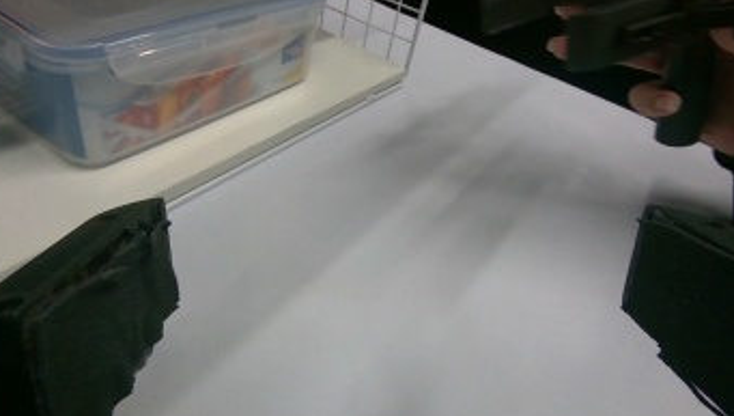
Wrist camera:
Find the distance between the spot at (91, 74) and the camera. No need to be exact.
0.20 meters

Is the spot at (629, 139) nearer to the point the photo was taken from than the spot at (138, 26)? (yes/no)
No

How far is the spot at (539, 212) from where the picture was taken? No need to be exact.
0.31 meters

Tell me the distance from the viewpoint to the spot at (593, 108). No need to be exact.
0.46 meters

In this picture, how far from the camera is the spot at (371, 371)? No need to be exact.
0.20 meters

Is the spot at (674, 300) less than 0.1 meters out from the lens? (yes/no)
Yes

